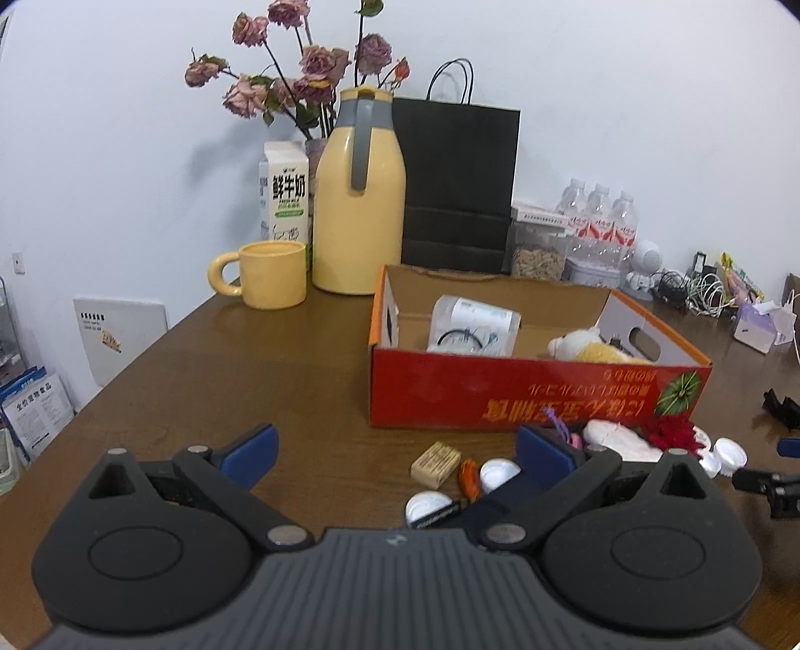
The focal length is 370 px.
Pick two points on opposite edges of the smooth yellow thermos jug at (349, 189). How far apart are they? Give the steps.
True size ≈ 13.2 cm
Edge pixels: (315, 187), (405, 193)
Size in pixels = √((405 - 315)² + (193 - 187)²) = 90 px
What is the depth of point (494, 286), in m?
0.467
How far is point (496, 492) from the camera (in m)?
0.195
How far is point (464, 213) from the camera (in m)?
0.628
